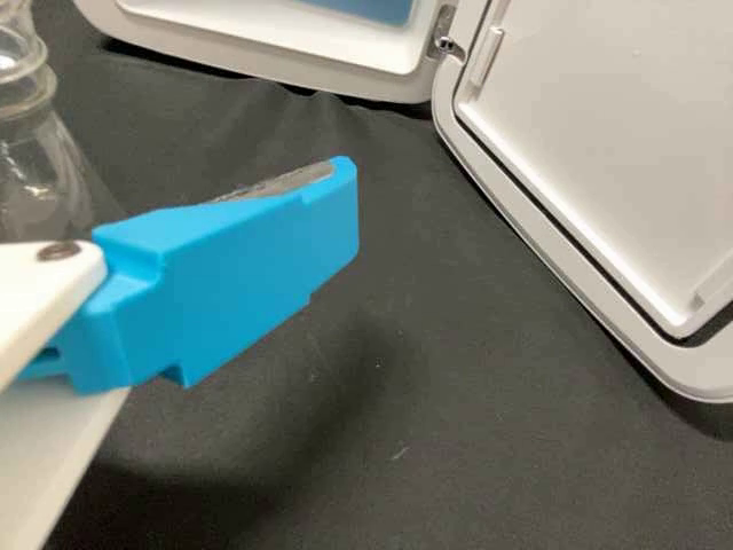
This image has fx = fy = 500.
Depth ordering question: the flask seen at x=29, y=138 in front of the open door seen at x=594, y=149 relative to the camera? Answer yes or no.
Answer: yes
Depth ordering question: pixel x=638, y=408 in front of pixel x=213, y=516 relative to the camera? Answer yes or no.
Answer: no
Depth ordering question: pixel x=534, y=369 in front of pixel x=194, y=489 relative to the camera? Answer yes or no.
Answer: no
